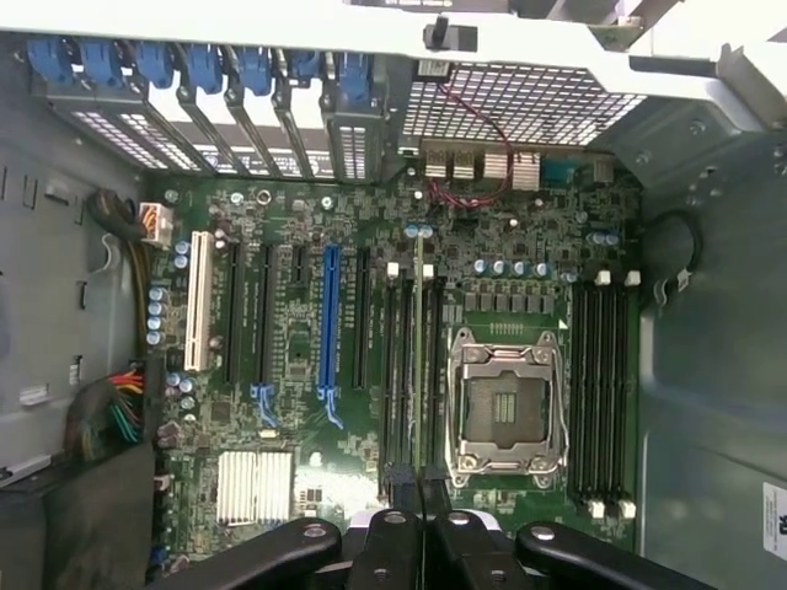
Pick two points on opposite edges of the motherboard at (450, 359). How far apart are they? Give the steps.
True span ≈ 30.7 cm
Endpoints: (168, 368), (636, 354)
Apparent span = √((636 - 168)² + (368 - 354)²) = 468 px
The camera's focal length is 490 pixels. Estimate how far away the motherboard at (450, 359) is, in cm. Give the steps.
Depth = focal length · true span / apparent span = 490 · 30.7 / 468 = 32.1 cm
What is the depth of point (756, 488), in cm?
22.6
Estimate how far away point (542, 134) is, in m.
0.28
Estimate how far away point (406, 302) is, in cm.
31.6
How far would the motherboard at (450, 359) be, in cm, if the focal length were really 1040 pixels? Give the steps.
Depth = focal length · true span / apparent span = 1040 · 30.7 / 468 = 68.2 cm
